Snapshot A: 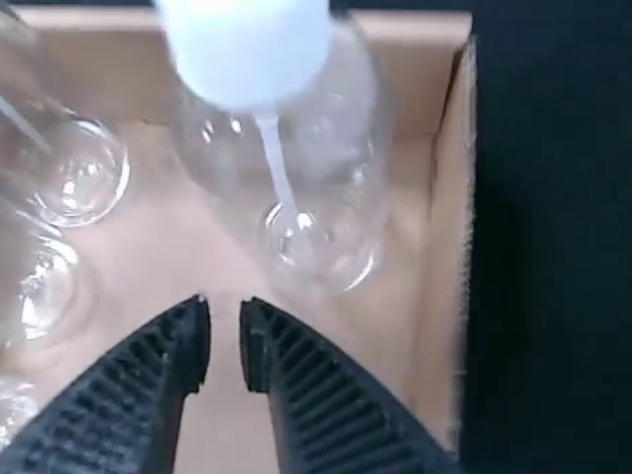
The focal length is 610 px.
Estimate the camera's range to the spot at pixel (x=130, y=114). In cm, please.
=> 24.6 cm
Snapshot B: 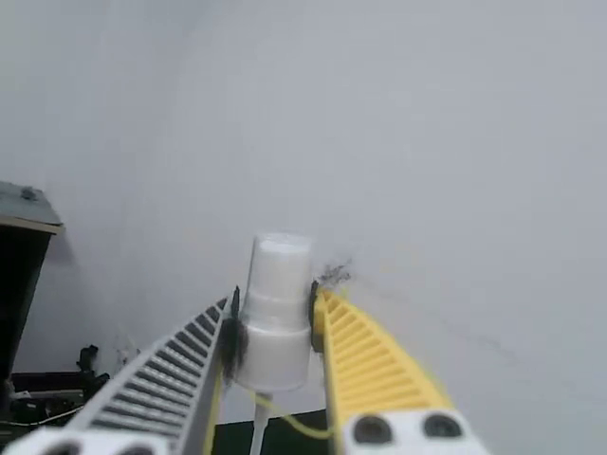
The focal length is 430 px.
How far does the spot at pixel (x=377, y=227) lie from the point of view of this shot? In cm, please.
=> 81.7 cm
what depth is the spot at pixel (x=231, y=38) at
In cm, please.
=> 130.0 cm
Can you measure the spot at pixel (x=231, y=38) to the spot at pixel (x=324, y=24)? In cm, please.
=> 40.9 cm
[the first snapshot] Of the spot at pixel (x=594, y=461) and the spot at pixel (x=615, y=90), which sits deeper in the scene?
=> the spot at pixel (x=615, y=90)
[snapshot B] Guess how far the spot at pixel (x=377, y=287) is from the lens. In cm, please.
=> 80.3 cm
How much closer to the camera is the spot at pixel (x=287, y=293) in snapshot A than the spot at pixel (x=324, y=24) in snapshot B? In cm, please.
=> 77.8 cm
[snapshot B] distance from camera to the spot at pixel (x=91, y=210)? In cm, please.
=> 162.7 cm
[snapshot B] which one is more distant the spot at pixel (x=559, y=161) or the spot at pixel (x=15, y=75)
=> the spot at pixel (x=15, y=75)
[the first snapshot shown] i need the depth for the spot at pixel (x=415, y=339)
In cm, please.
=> 20.7 cm
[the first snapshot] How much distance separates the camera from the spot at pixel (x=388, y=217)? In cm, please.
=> 22.3 cm
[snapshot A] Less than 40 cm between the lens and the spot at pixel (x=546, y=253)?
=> yep
